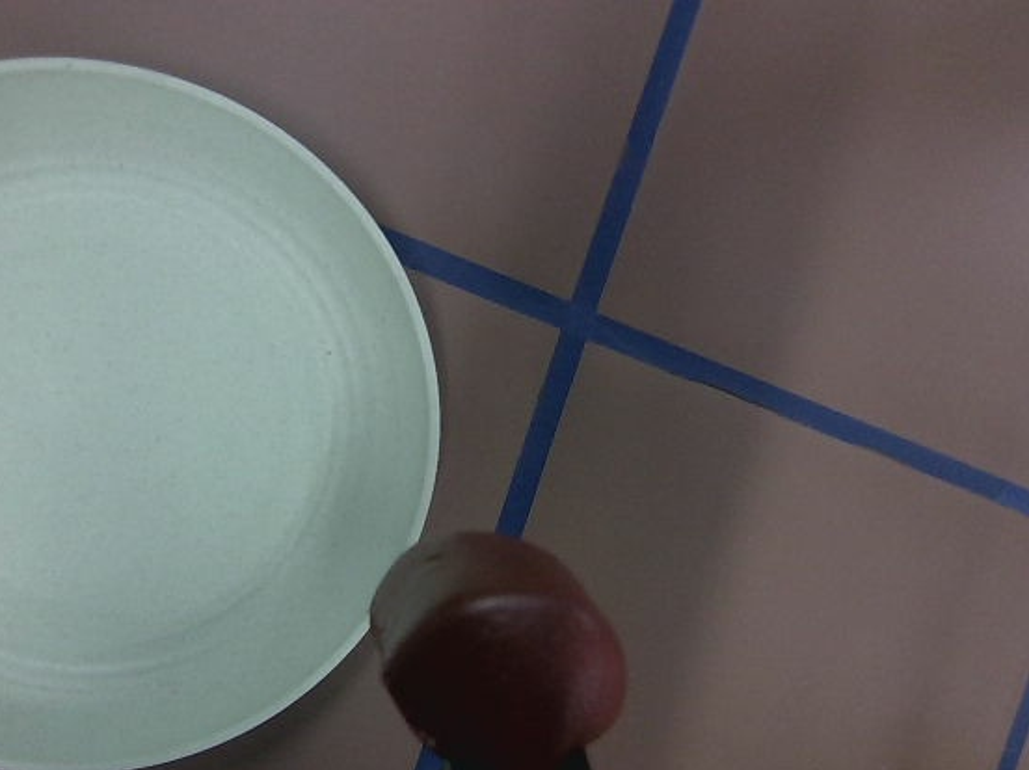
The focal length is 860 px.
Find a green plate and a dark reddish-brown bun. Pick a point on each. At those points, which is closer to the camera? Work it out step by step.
Green plate: at (101, 408), depth ≈ 26.0 cm
Dark reddish-brown bun: at (495, 663), depth ≈ 13.8 cm
Depths: 13.8 < 26.0
Closer to the camera: dark reddish-brown bun
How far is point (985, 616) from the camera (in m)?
0.35
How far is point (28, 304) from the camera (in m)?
0.25
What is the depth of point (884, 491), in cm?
33.2
